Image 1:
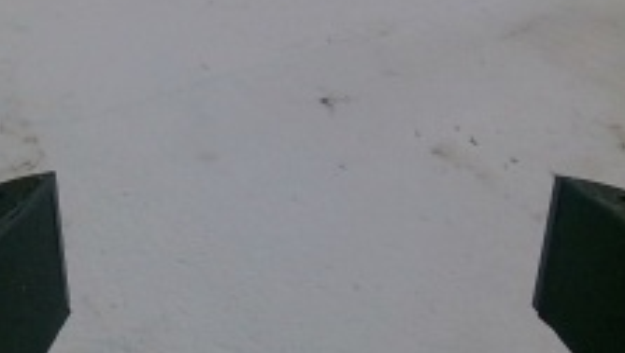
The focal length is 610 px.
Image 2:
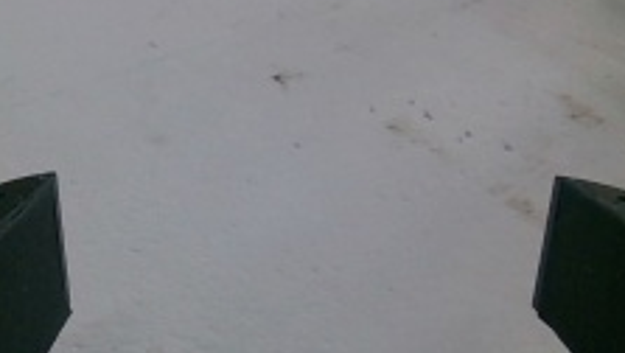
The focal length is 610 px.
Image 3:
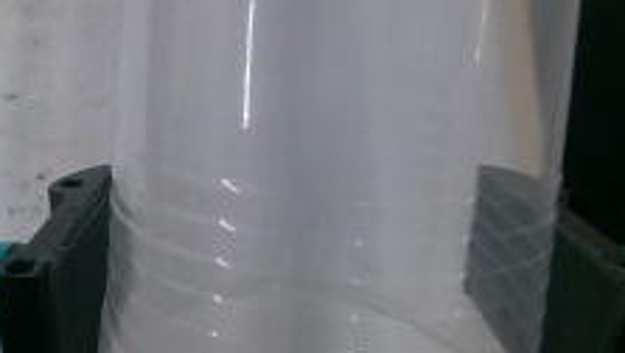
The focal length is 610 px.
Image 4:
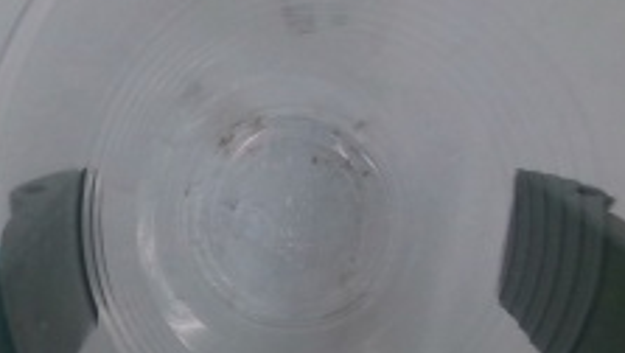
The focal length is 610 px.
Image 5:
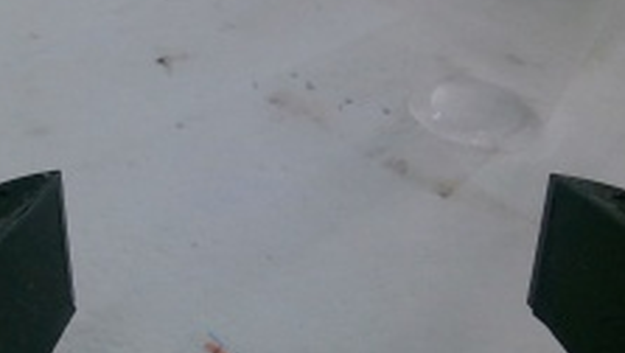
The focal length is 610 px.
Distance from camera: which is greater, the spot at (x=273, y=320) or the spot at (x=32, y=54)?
the spot at (x=32, y=54)
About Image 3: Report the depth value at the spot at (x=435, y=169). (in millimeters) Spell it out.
ninety-seven millimetres
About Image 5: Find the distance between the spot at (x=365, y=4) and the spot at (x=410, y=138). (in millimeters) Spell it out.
one hundred seven millimetres
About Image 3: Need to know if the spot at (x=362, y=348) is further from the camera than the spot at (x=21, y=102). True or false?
false
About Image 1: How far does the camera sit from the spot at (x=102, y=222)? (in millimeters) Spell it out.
one hundred eighty-one millimetres
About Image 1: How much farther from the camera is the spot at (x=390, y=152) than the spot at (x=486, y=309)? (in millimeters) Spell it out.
fifty-seven millimetres
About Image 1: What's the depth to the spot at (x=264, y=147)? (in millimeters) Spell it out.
two hundred twenty-two millimetres
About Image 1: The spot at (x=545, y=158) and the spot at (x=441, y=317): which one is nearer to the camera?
the spot at (x=441, y=317)
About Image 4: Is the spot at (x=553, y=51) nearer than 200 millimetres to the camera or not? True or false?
true
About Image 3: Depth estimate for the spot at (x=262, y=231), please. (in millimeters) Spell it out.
ninety-eight millimetres
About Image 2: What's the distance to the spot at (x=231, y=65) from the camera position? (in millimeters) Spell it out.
two hundred forty-eight millimetres
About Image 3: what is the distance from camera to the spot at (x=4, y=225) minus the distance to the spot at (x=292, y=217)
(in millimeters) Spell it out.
seventy-eight millimetres
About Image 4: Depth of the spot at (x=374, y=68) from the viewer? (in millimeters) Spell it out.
one hundred fifty millimetres
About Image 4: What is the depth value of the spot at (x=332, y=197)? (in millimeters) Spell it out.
one hundred forty-six millimetres
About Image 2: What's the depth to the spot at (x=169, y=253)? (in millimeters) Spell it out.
one hundred sixty-four millimetres
